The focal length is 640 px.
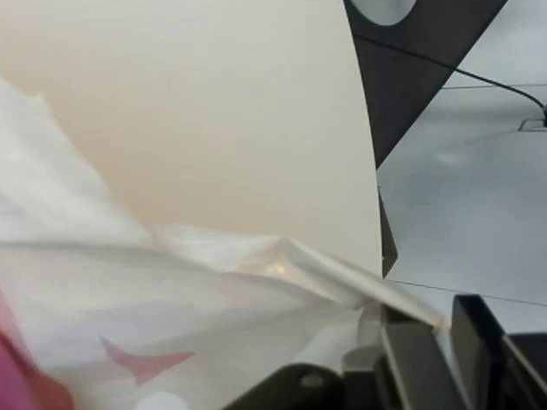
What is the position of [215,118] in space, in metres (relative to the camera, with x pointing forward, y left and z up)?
(0.377, 0.033, 0.050)

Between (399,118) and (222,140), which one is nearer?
(222,140)

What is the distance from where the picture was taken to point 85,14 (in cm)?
30.8

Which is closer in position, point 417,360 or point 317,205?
point 417,360

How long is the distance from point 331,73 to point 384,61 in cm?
154.3

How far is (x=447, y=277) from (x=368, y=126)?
109.0 cm

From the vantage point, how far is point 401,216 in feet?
5.794

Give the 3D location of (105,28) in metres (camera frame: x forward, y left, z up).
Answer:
(0.316, 0.078, 0.083)

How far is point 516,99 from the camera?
198.0 centimetres

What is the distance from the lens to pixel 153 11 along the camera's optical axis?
1.106 ft

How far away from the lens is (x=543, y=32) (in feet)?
7.272

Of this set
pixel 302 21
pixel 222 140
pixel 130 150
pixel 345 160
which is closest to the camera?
pixel 130 150

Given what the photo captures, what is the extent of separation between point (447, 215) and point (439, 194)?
0.321 feet

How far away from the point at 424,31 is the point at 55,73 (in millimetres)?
1987

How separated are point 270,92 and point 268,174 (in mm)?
52

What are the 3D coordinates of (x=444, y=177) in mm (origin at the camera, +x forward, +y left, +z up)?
(1829, -495, 79)

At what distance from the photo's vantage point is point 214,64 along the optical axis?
0.373 metres

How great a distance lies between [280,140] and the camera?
1.390ft

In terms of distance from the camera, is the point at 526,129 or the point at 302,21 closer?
the point at 302,21

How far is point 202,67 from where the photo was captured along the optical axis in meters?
0.367

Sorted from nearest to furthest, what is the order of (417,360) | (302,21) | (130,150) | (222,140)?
(417,360) → (130,150) → (222,140) → (302,21)

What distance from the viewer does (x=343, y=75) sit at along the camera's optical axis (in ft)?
1.562

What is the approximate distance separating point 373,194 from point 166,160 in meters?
0.227
